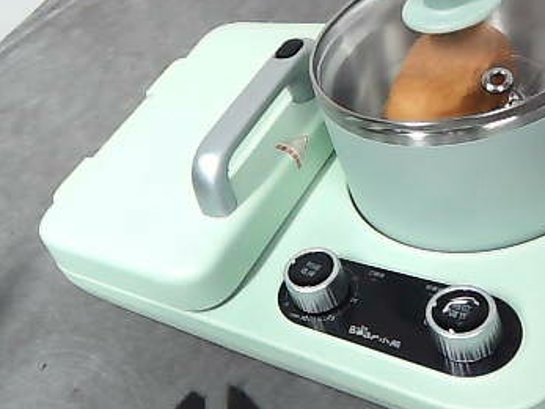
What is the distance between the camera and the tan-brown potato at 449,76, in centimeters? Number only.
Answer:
37.8
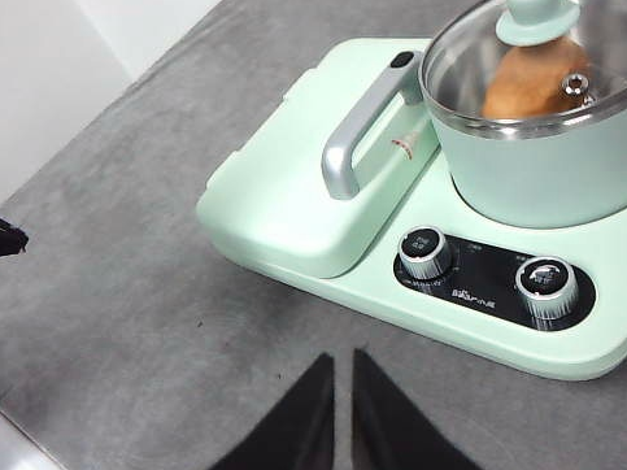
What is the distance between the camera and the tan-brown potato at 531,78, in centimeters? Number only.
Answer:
35.6
